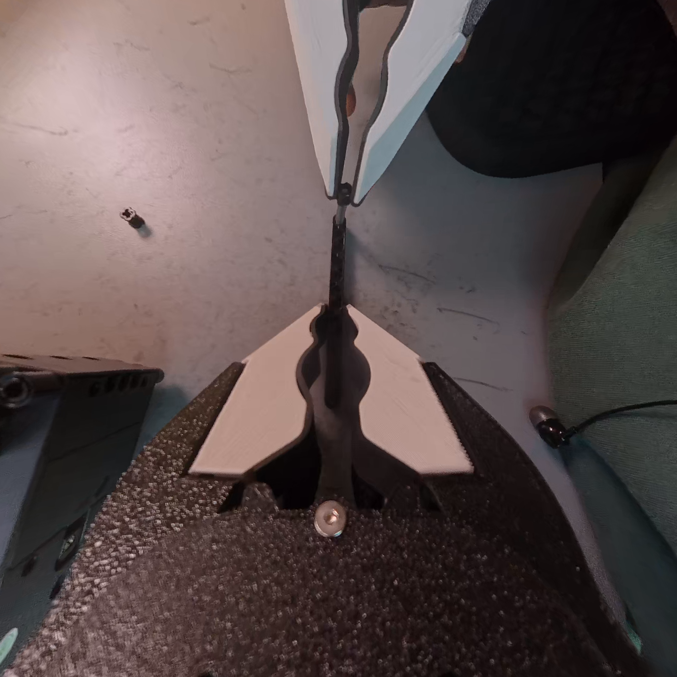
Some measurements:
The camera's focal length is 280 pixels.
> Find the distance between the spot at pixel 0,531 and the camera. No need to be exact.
7 cm.
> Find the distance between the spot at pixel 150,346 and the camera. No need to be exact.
14 cm.
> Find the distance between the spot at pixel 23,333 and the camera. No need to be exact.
14 cm.
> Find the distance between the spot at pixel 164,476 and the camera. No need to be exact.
6 cm.
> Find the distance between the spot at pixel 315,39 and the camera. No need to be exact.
10 cm.
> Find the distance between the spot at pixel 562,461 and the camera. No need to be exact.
15 cm.
